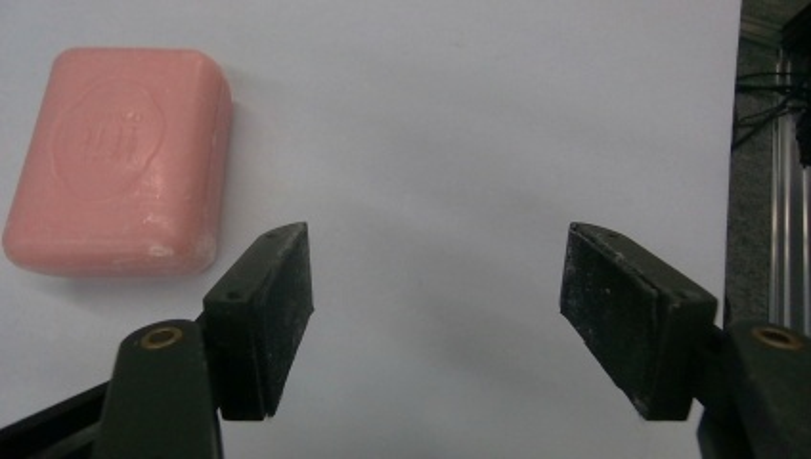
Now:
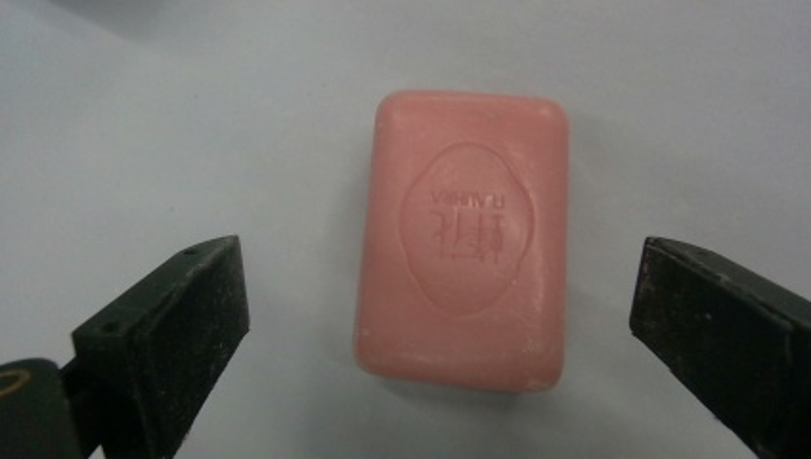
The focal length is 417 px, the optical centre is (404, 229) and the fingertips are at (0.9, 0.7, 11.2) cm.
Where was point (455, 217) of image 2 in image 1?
[99, 130]
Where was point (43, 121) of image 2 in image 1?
out of view
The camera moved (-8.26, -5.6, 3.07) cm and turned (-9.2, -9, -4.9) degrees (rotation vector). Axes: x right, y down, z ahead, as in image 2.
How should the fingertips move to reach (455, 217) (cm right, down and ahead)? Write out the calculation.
In image 1: (99, 130)
Lens distortion: small
Without the rotation = (99, 130) rotated by (9.2, 9, 4.9) degrees = (188, 47)
Parallax in x = 188 − 455 = -267 px
Pixels from centre = 188 − 404 = -216 px
Depth = (focal length × move right − pixels from centre × move ahead) / parallax = (417 × (-8.26) − (-216) × 3.07) / (-267) = (-3444.42 − (-663.12)) / (-267) = -2781.3 / (-267) = 10.4 cm
Right of the camera = (x − centre x) × depth / focal length = (455 − 404) × 10.4 / 417 = 1.3 cm
Down from the camera = (y − centre y) × depth / focal length = (217 − 229) × 10.4 / 417 = -0.3 cm
Offset = (right, down, depth) − fingertips = (1.3, -0.3, 10.4) − (0.9, 0.7, 11.2) = (0.4, -1.0, -0.8) cm
If I closed now, would that point be between the fingertips? maybe
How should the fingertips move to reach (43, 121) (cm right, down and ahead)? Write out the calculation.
In image 1: out of view, so can't triangulate
Depth by eye ≈ 15.1 cm
Right of the camera = (x − centre x) × depth / focal length = (43 − 404) × 15.1 / 417 = -13.1 cm
Down from the camera = (y − centre y) × depth / focal length = (121 − 229) × 15.1 / 417 = -3.9 cm
Offset = (right, down, depth) − fingertips = (-13.1, -3.9, 15.1) − (0.9, 0.7, 11.2) = (-14.0, -4.6, 3.9) cm
If I closed now, would that point be between the fingertips? no
